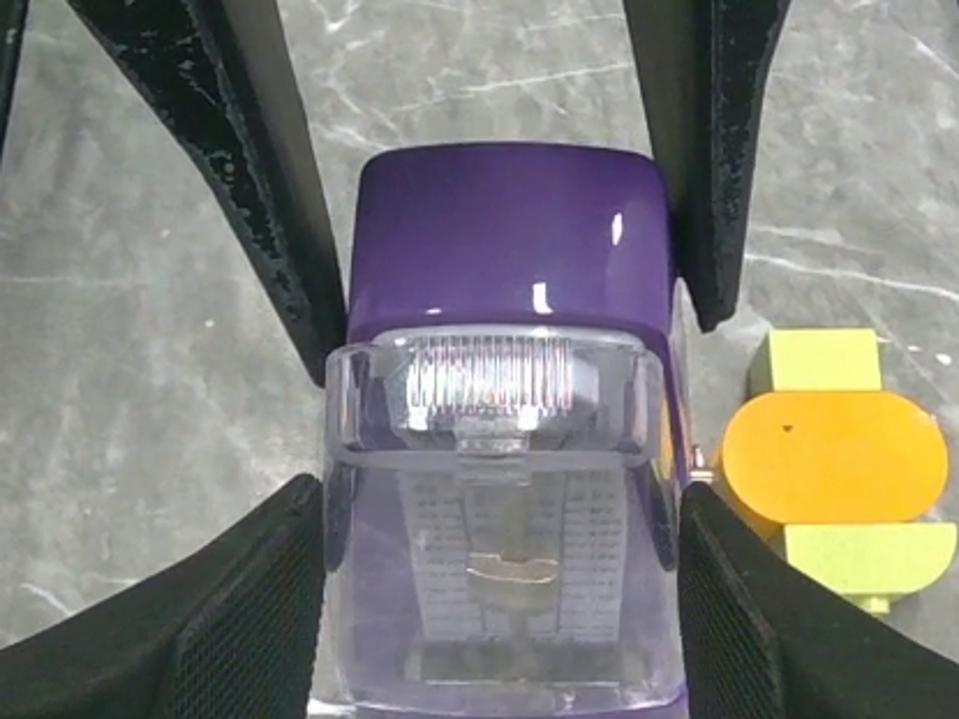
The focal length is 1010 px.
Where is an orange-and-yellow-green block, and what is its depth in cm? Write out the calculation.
Position in the image: (830, 463)
Opposite edges: (757, 356), (922, 588)
Size in the image = √((922 − 757)² + (588 − 356)²) = 285 px
Physical size ≈ 7.9 cm
Distance from the camera = focal length × physical size / size in the image = 1010 × 7.9 / 285 = 28.0 cm
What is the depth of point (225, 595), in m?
0.099
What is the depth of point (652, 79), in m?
0.137
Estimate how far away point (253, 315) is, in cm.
33.4
